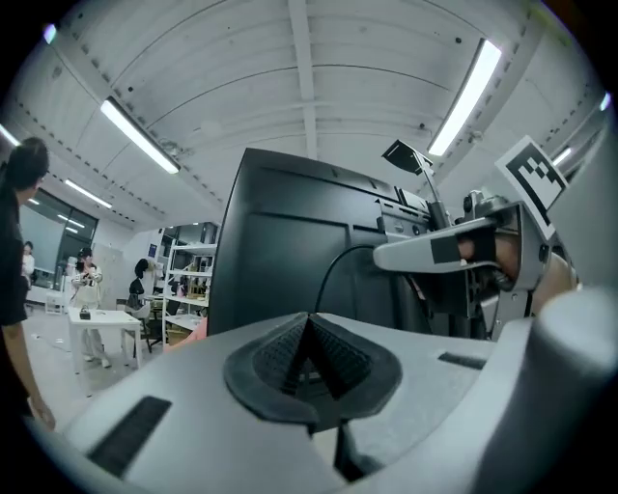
How much distance separates the camera from pixel (288, 246)?
1. 591 mm
2. 276 mm
Answer: 2
Is pixel (239, 197) less than 180 mm out from the lens?
1. Yes
2. No
Answer: 2
Camera-to-pixel (306, 303) range?
1. 243 mm
2. 422 mm
Answer: 1
